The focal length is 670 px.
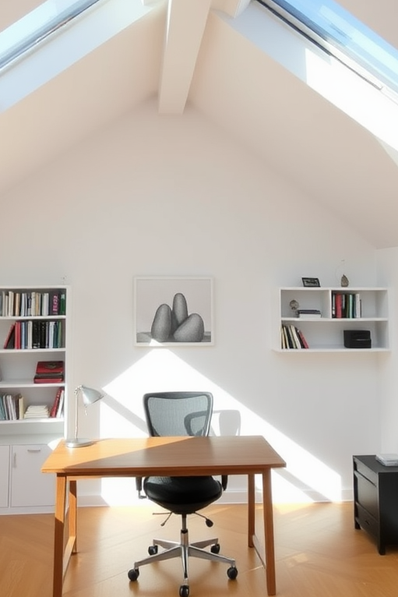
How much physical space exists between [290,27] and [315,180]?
1732 mm

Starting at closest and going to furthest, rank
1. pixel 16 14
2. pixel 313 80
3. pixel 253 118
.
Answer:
pixel 16 14, pixel 313 80, pixel 253 118

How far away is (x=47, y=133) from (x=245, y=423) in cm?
304

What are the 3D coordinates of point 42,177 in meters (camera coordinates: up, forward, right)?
(1.10, 6.03, -1.42)

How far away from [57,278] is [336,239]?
2.57 metres

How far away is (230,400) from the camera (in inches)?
240

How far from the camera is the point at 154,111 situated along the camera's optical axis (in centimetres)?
613

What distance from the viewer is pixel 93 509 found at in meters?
5.93

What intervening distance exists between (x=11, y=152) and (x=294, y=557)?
359 cm

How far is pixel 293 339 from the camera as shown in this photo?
5.93 m

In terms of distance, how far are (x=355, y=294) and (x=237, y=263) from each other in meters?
1.08

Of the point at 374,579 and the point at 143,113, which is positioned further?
the point at 143,113

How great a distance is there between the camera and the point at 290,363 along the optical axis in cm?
614

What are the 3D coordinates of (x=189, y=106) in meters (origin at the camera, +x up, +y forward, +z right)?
(1.78, 6.14, -0.09)

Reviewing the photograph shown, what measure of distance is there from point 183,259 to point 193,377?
3.51 feet

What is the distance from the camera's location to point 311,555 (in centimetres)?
486

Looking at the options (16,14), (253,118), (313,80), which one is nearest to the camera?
(16,14)

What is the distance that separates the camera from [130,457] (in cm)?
432

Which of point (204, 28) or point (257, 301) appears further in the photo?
point (257, 301)

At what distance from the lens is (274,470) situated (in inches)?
242

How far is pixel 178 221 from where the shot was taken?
20.0ft

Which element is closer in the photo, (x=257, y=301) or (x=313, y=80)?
(x=313, y=80)

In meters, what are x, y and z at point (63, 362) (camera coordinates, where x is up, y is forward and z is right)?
(-0.55, 5.88, -1.18)
